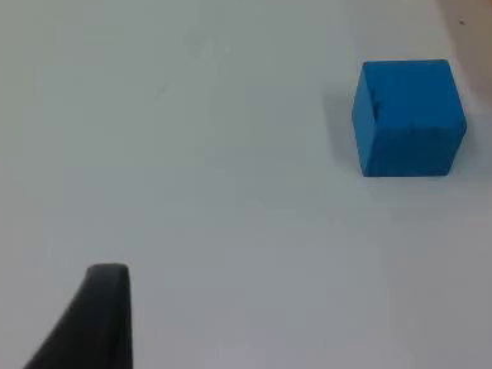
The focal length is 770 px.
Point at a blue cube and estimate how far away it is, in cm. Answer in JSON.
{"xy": [410, 123], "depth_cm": 42.4}
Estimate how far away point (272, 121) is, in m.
0.49
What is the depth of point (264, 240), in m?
0.44
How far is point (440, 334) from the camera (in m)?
0.40
